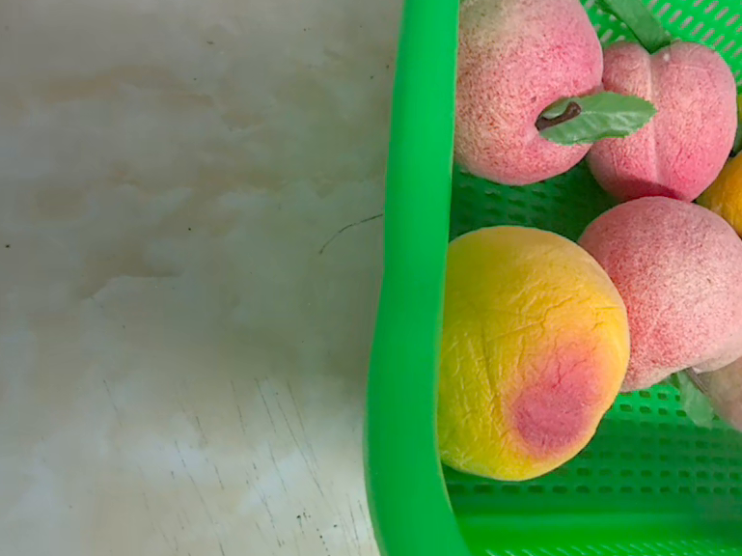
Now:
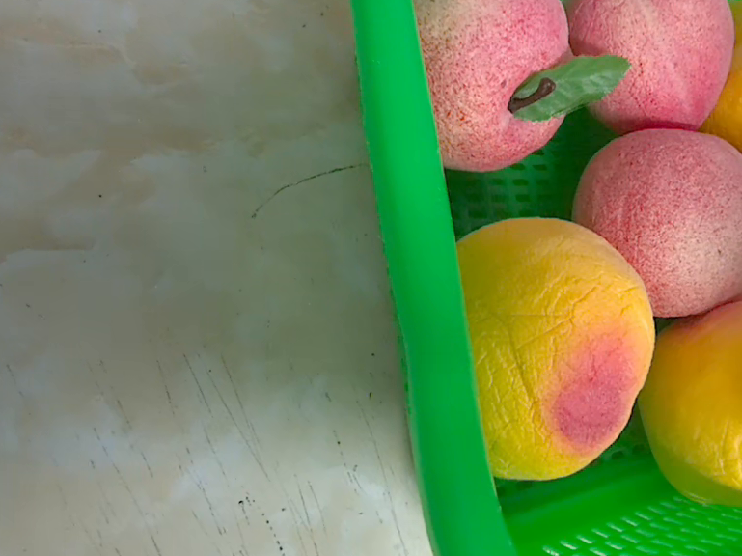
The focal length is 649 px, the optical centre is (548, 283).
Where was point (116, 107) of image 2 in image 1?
[206, 148]
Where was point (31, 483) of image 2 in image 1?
[119, 489]
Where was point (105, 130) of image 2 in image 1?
[196, 169]
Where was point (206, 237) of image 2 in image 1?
[278, 270]
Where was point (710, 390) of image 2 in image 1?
moved
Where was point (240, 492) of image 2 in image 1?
[298, 508]
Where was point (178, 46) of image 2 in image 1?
[262, 94]
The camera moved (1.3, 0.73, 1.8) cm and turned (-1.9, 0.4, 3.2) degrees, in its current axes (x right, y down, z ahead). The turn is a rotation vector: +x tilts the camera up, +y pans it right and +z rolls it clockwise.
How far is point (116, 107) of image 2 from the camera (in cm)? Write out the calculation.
Same point in image 1: (206, 148)
Lens distortion: small, but non-square pixels can throw off triangulation
Estimated depth ≈ 19.7 cm
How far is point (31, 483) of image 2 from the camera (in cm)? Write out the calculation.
Same point in image 1: (119, 489)
Lens distortion: small, but non-square pixels can throw off triangulation
Estimated depth ≈ 16.4 cm
